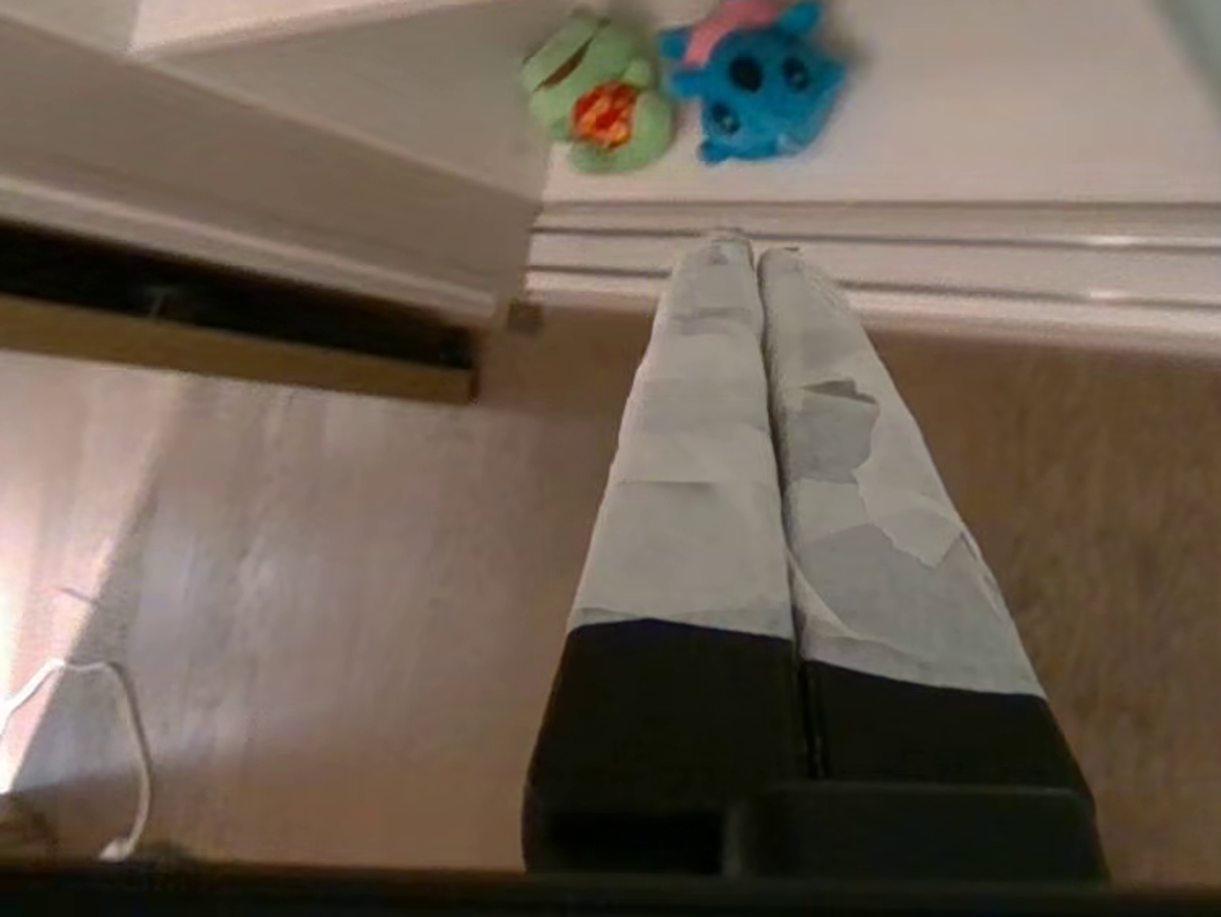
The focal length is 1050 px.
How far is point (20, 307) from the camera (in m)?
0.85
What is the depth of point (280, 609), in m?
1.44
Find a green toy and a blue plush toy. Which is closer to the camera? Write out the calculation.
Green toy: at (586, 75), depth ~ 101.9 cm
Blue plush toy: at (759, 75), depth ~ 88.7 cm
Comparison: 88.7 < 101.9
Closer: blue plush toy
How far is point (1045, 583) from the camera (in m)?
0.85
